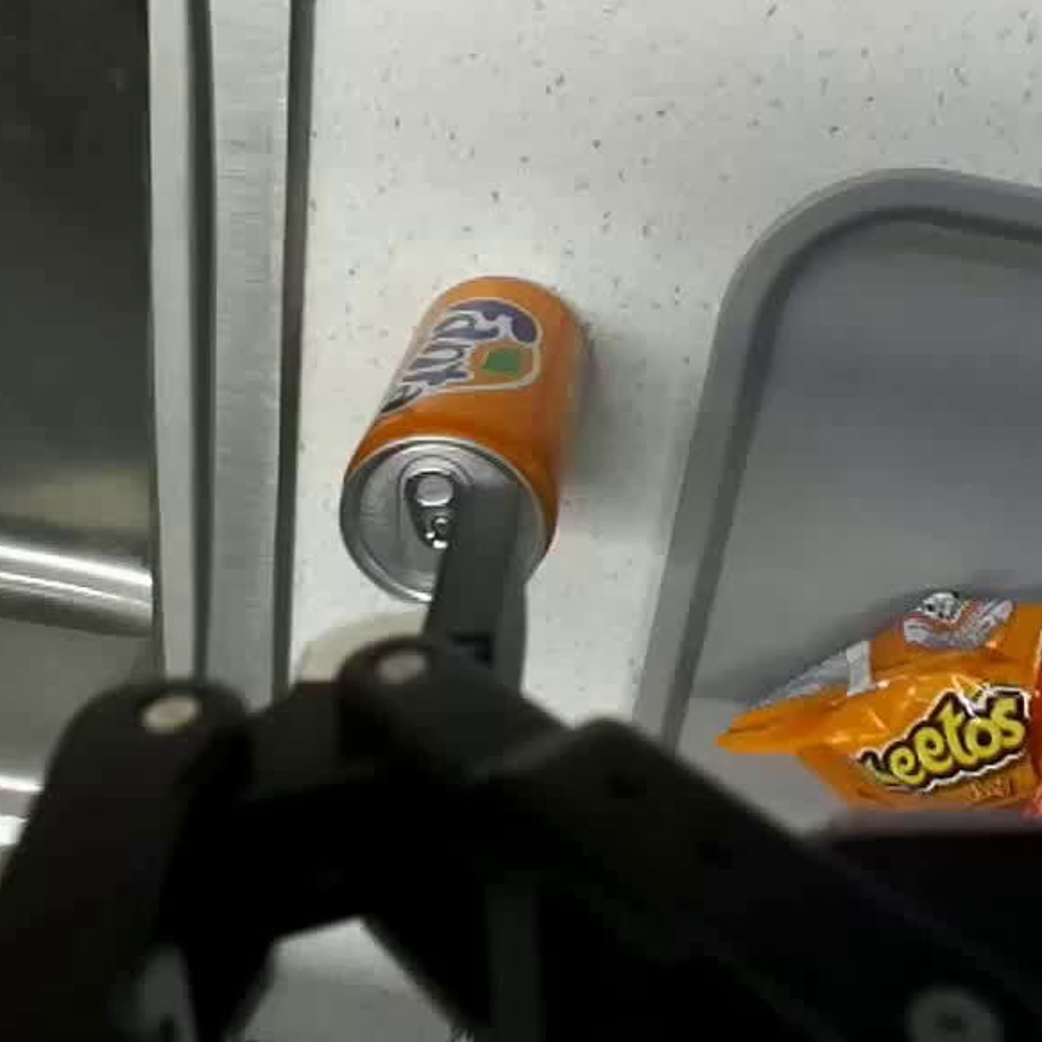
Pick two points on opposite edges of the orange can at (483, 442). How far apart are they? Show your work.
Physical span ≈ 5.1 cm
Edge pixels: (373, 421), (565, 458)
Span in pixels = √((565 - 373)² + (458 - 421)²) = 196 px
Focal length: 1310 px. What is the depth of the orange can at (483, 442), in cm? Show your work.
Depth = focal length × physical span / span in pixels = 1310 × 5.1 / 196 = 34.1 cm
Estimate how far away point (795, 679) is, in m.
0.475
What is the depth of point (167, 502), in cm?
46.7
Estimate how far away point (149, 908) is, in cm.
8.4
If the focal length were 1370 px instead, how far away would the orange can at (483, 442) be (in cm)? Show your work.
Depth = focal length × physical span / span in pixels = 1370 × 5.1 / 196 = 35.6 cm
